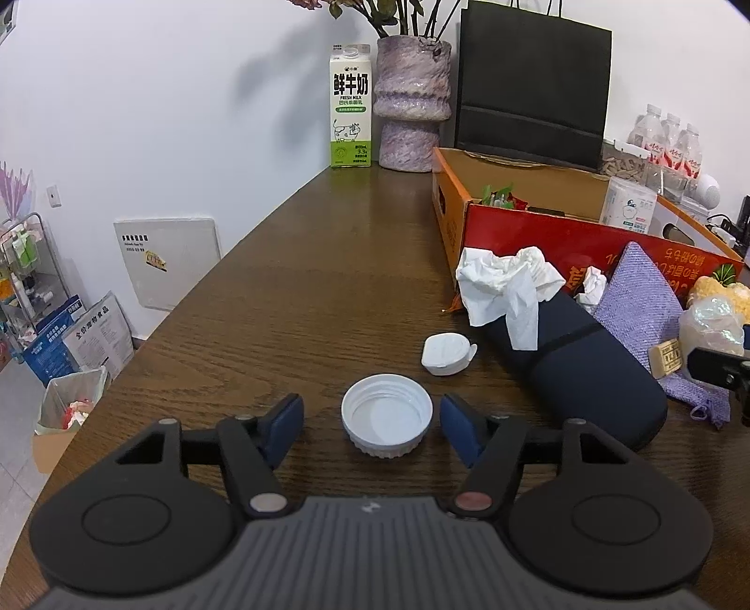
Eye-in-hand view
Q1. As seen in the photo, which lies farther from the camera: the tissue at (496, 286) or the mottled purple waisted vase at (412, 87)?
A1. mottled purple waisted vase

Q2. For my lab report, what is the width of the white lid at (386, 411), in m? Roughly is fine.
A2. 0.04

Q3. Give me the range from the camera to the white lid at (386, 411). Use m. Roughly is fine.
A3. 0.16

